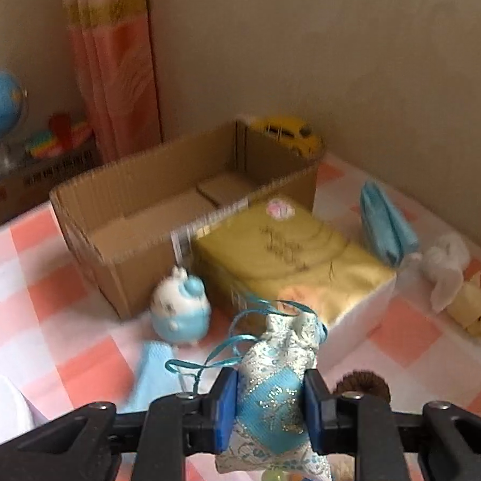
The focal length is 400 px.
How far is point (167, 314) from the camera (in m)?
0.28
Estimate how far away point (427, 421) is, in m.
0.09
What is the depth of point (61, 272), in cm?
36.2
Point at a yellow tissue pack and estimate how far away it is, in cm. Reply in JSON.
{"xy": [292, 256], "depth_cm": 29.0}
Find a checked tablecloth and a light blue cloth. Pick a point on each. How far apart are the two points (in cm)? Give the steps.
Checked tablecloth: pixel (410, 341), depth ≈ 31.2 cm
Light blue cloth: pixel (386, 223), depth ≈ 34.5 cm
Difference in the image plane ≈ 10.2 cm
Depth difference = 34.5 − 31.2 = 3.3 cm
Total distance = √(difference in the image plane² + depth difference²) = √(10.2² + 3.3²) = 10.7 cm
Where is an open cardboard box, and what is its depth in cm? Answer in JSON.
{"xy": [180, 207], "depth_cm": 42.2}
